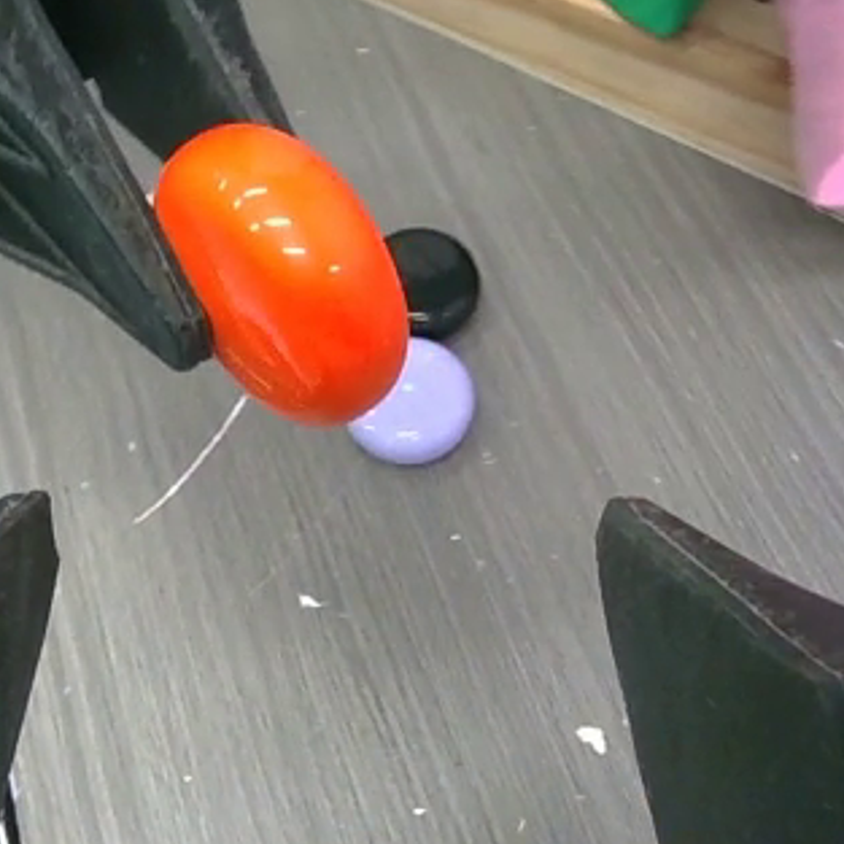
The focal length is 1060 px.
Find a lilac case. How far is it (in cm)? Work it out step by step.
Location: (416, 405)
Opposite edges: (384, 461), (458, 358)
Span in the image = √((458 − 384)² + (461 − 358)²) = 127 px
True span ≈ 4.8 cm
Depth = focal length × true span ÷ span in the image = 1060 × 4.8 ÷ 127 = 40.1 cm
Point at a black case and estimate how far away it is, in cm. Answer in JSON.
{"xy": [430, 281], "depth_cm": 41.0}
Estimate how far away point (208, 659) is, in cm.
37.1
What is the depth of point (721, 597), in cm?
10.2
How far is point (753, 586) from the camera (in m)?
0.104
